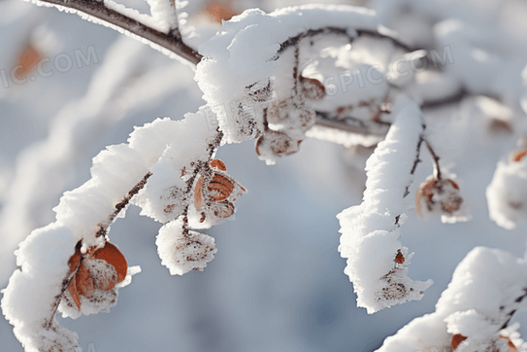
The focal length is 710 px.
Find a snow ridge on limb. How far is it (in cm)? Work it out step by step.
Location: (84, 243)
Endpoints: (23, 345), (199, 110)
Span in the image = √((199 − 23)² + (345 − 110)²) = 294 px
Physical span ≈ 9.2 cm
Distance from the camera = focal length × physical span / span in the image = 710 × 9.2 / 294 = 22.2 cm
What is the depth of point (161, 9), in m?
0.240
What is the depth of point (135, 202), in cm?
22.7
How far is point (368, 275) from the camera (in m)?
0.211
